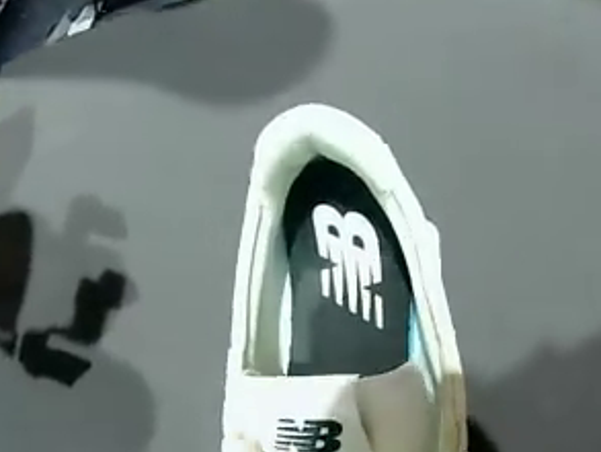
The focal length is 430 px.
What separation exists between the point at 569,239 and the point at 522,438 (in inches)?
4.69

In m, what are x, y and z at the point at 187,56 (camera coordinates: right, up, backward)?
(-0.095, 0.145, -0.340)

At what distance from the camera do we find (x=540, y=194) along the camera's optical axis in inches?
9.30

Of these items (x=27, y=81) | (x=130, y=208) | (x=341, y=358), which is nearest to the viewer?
(x=341, y=358)

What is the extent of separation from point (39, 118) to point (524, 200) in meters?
0.419

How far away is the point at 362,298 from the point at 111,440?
7.35 inches

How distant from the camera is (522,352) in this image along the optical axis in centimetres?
20.6

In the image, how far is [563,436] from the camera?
0.602 feet

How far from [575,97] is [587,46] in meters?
0.065

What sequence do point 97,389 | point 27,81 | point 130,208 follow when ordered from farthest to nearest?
point 27,81 > point 130,208 > point 97,389

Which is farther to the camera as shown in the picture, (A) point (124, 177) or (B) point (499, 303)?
(A) point (124, 177)

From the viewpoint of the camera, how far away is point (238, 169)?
285 mm

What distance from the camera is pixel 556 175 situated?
238 millimetres

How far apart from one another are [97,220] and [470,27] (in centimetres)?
31.4

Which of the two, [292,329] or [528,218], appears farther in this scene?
[528,218]

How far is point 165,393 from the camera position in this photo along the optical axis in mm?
241

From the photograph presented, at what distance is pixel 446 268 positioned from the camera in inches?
9.17

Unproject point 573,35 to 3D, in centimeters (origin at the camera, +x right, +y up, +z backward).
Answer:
(21.1, 16.4, -27.6)

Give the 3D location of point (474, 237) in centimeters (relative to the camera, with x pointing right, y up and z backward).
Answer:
(9.9, -0.4, -23.6)

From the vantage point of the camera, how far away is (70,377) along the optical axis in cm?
25.9

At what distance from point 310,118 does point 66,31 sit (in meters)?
2.150

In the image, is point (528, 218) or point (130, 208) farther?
point (130, 208)

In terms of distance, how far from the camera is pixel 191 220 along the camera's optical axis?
0.279m
